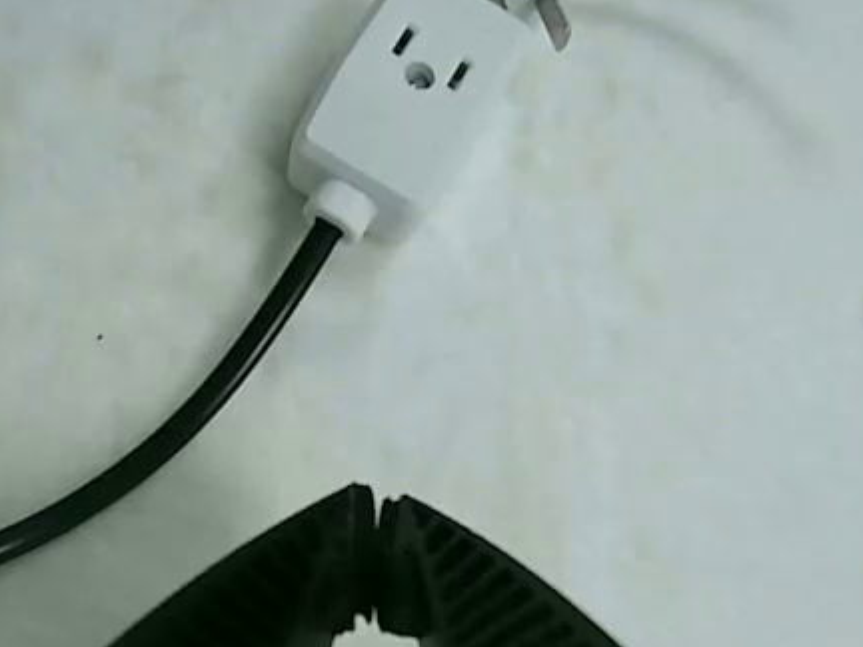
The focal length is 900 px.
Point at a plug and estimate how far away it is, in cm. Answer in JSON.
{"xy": [392, 126], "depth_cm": 16.0}
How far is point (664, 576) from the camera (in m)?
0.173
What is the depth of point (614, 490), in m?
0.175
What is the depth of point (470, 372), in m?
0.173
